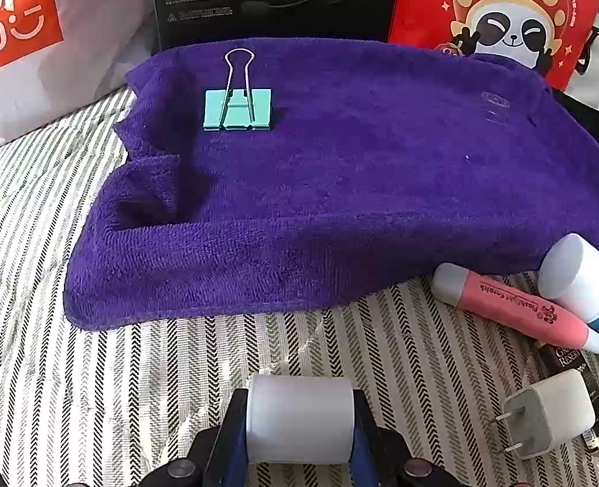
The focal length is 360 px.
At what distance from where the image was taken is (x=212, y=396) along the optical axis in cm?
12.0

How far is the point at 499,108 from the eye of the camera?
25.0 centimetres

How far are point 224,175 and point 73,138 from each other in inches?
5.79

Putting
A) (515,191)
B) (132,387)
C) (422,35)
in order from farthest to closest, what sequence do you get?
(422,35) > (515,191) > (132,387)

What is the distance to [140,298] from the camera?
0.423 feet

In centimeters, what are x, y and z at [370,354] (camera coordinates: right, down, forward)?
(2.8, 4.3, 13.3)

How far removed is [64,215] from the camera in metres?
0.18

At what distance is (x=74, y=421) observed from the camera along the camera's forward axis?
0.353 ft

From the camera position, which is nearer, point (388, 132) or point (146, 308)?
point (146, 308)

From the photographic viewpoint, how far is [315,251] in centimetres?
12.6

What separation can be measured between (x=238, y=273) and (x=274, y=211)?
53 mm

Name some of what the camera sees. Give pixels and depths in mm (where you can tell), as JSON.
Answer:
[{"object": "striped bedcover", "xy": [11, 371], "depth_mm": 117}, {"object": "white Miniso bag", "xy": [11, 19]}, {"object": "white plug charger", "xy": [547, 412], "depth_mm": 94}, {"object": "white cylinder", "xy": [301, 419], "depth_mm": 92}, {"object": "teal binder clip", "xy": [238, 104], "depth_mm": 214}, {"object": "purple towel", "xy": [363, 183], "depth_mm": 190}]

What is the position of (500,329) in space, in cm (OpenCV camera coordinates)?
(9.2, 3.6, 14.2)

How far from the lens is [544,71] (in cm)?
30.5

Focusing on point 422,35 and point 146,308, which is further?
point 422,35

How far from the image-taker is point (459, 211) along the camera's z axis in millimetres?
183

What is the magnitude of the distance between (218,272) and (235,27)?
0.26 meters

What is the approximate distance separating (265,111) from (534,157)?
20.5 centimetres
